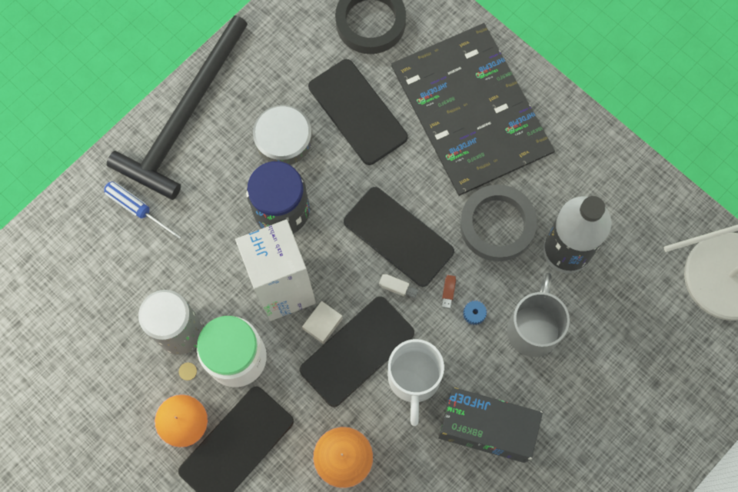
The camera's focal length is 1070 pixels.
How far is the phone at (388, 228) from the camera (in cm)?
154.9
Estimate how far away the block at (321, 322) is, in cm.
149.2
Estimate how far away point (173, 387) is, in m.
1.48
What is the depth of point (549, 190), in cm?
155.4
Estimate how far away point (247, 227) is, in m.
1.54
